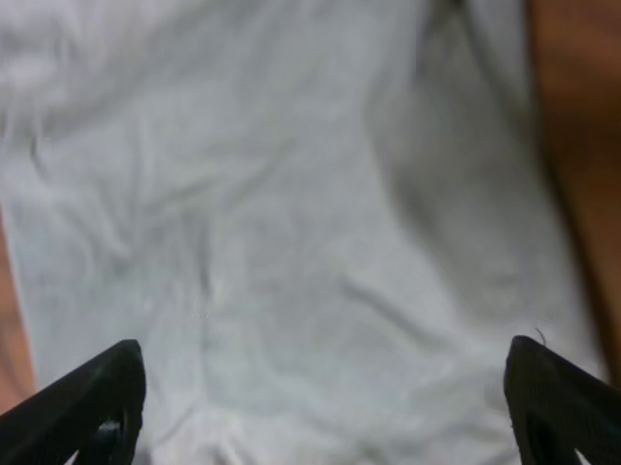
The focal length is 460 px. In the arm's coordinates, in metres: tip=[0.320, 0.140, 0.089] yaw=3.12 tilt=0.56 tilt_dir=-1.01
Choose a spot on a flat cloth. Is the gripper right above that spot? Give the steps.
Flat cloth: pixel (269, 198)
Spot straight below the gripper: (403, 300)
Error right in the image ~ -0.062 m
Error up in the image ~ 0.044 m
Image right, in the arm's axes = (cos(yaw), sin(yaw)) = (cos(3.12), sin(3.12)) = (-1.000, 0.022)
Image up, in the arm's axes = (-sin(yaw), cos(yaw)) = (-0.022, -1.000)
Move = error right * image right + error up * image up = -0.062 * (-1.000, 0.022) + 0.044 * (-0.022, -1.000) = (0.061, -0.045) m
Goal = tip + move = (0.320, 0.140) + (0.061, -0.045) = (0.381, 0.095) m
Length of the move = sqrt(0.061**2 + (-0.045)**2) = 0.076 m
Lined up (within 0.02 m)? 0.076 >= 0.02, so no
